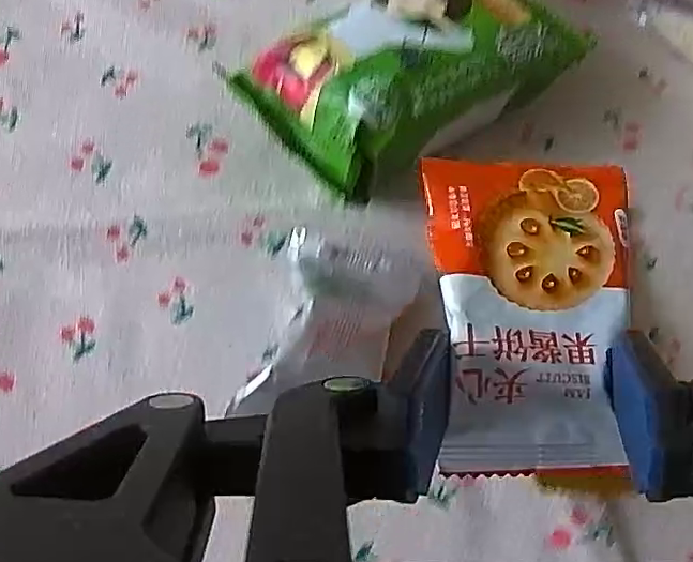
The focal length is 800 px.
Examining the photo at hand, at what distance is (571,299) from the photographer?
0.484 ft

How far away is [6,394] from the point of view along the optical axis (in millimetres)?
205

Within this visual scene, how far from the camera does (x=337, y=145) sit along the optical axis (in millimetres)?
212

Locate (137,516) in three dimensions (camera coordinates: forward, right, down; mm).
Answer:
(76, -22, 24)

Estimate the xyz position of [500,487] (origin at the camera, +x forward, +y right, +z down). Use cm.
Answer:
(20.9, 4.0, 5.7)

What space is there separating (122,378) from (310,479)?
141 mm

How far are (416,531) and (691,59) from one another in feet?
0.707

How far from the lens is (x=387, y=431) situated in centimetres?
10.6

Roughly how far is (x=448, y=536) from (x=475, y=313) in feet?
0.266

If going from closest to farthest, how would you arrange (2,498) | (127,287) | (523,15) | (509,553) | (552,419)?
(2,498) < (552,419) < (509,553) < (127,287) < (523,15)

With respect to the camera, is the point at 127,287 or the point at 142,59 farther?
the point at 142,59

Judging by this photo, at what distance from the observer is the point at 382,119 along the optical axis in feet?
0.689

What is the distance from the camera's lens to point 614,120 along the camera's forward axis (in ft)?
0.919

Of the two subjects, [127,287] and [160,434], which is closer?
[160,434]

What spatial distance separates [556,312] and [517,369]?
0.53 inches

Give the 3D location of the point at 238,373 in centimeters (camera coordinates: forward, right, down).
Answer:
(21.7, -3.0, 2.5)

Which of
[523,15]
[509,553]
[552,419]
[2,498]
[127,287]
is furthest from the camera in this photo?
[523,15]

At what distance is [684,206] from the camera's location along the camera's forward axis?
0.872ft

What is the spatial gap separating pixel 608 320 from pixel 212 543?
11.6cm

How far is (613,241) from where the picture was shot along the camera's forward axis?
0.493ft

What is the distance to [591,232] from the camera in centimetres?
15.0

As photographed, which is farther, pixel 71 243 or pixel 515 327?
pixel 71 243

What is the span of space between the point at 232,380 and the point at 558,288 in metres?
0.101
